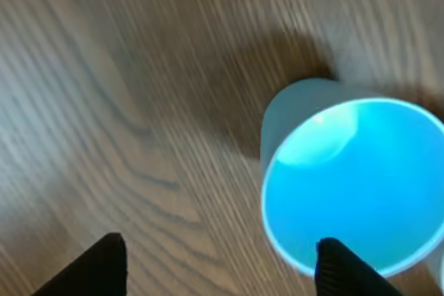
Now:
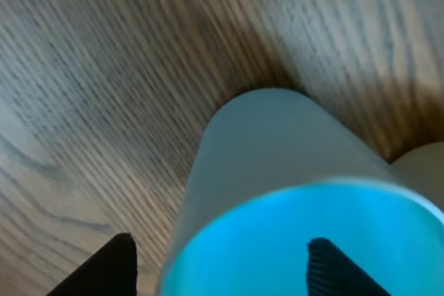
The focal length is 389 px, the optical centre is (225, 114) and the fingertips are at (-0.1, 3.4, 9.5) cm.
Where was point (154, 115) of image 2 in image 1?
[230, 94]
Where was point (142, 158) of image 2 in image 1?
[215, 128]
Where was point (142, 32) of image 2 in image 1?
[231, 29]
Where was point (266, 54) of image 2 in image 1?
[316, 54]
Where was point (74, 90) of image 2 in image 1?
[173, 68]
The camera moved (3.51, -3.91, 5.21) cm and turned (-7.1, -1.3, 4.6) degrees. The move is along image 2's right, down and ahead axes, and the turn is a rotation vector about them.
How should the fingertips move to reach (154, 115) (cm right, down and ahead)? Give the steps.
Same point in image 1: (230, 94)
Lens distortion: small
Corrected for the turn = (230, 94) rotated by (7.1, 1.3, -4.6) degrees = (235, 44)
Parallax in x = 235 - 154 = 81 px
Pixels from centre = 235 - 225 = 10 px
Depth = (focal length * move right - pixels from centre * move ahead) / parallax = (389 * 3.51 - 10 * 5.21) / 81 = (1365.39 - 52.1) / 81 = 1313.29 / 81 = 16.2 cm
Right of the camera = (x - centre x) * depth / focal length = (154 - 225) * 16.2 / 389 = -3.0 cm
Down from the camera = (y - centre y) * depth / focal length = (115 - 114) * 16.2 / 389 = 0.0 cm
Offset = (right, down, depth) - fingertips = (-3.0, 0.0, 16.2) - (-0.1, 3.4, 9.5) = (-2.9, -3.4, 6.7) cm
Between the fingers? no
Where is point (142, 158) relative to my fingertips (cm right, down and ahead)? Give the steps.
Same point in image 1: (215, 128)
Lens distortion: small
Corrected for the turn = (215, 128) rotated by (7.1, 1.3, -4.6) degrees = (223, 80)
Parallax in x = 223 - 142 = 81 px
Pixels from centre = 223 - 225 = -2 px
Depth = (focal length * move right - pixels from centre * move ahead) / parallax = (389 * 3.51 - (-2) * 5.21) / 81 = (1365.39 - (-10.42)) / 81 = 1375.81 / 81 = 17.0 cm
Right of the camera = (x - centre x) * depth / focal length = (142 - 225) * 17.0 / 389 = -3.6 cm
Down from the camera = (y - centre y) * depth / focal length = (158 - 114) * 17.0 / 389 = 1.9 cm
Offset = (right, down, depth) - fingertips = (-3.6, 1.9, 17.0) - (-0.1, 3.4, 9.5) = (-3.5, -1.5, 7.5) cm
Between the fingers? no
